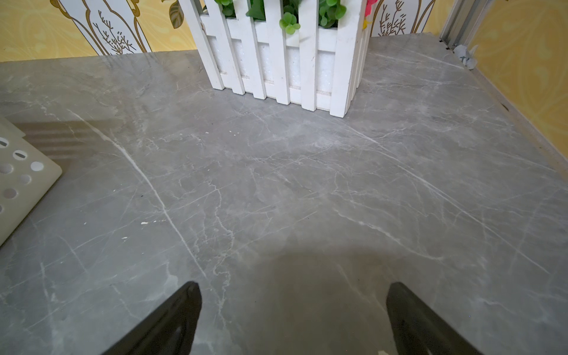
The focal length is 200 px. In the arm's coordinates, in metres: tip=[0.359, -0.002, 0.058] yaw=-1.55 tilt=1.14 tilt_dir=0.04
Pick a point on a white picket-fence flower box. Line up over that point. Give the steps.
White picket-fence flower box: at (304, 68)
Spot straight below the gripper: (295, 309)
Error right in the image ~ 0.014 m
Error up in the image ~ 0.207 m
Image right, in the arm's axes = (cos(yaw), sin(yaw)) = (cos(-1.55), sin(-1.55)) = (0.021, -1.000)
Image up, in the arm's axes = (-sin(yaw), cos(yaw)) = (1.000, 0.021)
Move = error right * image right + error up * image up = 0.014 * (0.021, -1.000) + 0.207 * (1.000, 0.021) = (0.207, -0.010) m
Target = tip + move = (0.359, -0.002) + (0.207, -0.010) = (0.566, -0.012) m
Length of the move = sqrt(0.207**2 + (-0.010)**2) = 0.207 m
Lined up already (within 0.02 m)? 0.207 >= 0.02, so no
